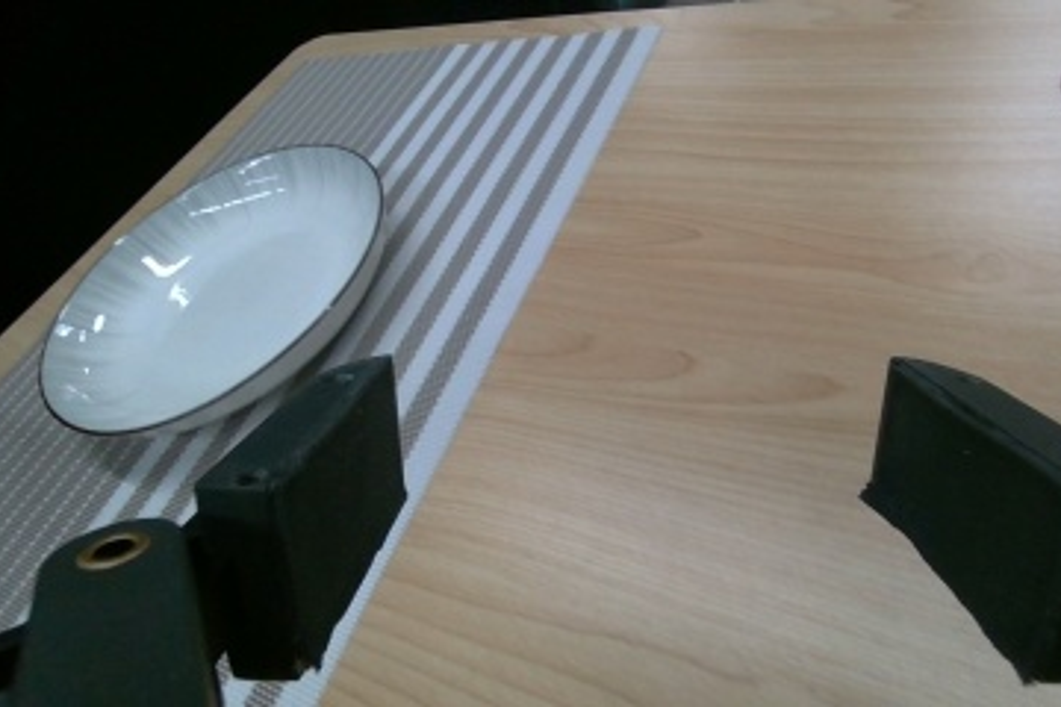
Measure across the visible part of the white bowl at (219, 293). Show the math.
Physical size ≈ 17.3 cm
Opposite edges: (52, 408), (380, 189)
Size in the image = √((380 - 52)² + (408 - 189)²) = 394 px
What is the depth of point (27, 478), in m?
0.30
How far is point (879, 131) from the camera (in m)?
0.27
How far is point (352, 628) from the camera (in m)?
0.21
